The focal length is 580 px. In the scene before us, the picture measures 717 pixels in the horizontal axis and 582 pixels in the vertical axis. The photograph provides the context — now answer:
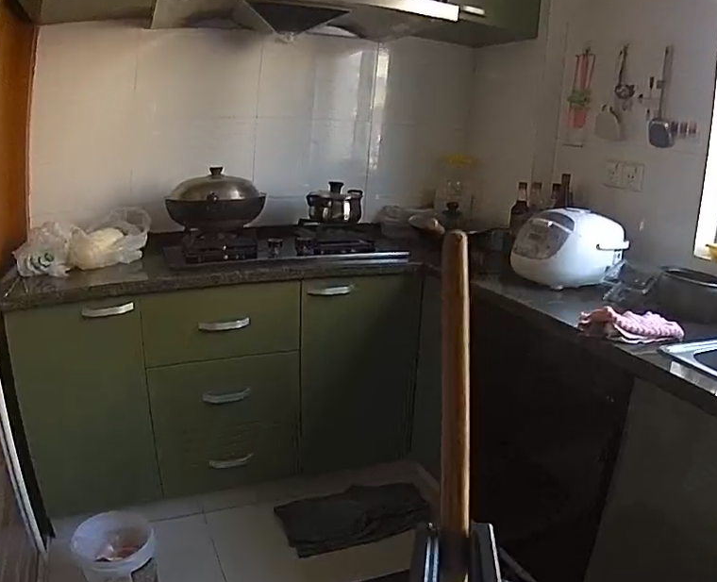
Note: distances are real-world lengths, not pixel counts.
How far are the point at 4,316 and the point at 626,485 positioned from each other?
1.603m

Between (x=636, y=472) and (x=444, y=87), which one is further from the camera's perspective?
(x=444, y=87)

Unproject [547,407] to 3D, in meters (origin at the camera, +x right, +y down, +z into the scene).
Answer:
(0.444, 0.270, 1.295)

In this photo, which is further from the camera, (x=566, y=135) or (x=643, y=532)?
(x=566, y=135)

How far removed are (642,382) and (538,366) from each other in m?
0.328

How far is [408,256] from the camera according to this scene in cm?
184.6

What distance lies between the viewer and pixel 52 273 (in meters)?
1.589

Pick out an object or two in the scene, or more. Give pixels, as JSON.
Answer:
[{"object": "wooden chopstick", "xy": [453, 388]}]

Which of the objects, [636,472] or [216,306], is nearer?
[636,472]

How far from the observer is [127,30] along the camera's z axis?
5.962 feet

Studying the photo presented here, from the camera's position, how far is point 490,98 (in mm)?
2282

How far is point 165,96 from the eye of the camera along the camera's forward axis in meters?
1.929

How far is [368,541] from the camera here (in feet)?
5.399

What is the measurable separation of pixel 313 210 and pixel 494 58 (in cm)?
102.3

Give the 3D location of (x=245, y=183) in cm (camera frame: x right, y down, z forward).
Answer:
(-35.9, -34.5, 179.9)

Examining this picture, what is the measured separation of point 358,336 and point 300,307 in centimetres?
21.9

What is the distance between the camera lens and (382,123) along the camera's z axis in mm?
2265

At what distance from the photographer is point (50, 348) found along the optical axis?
1454 mm
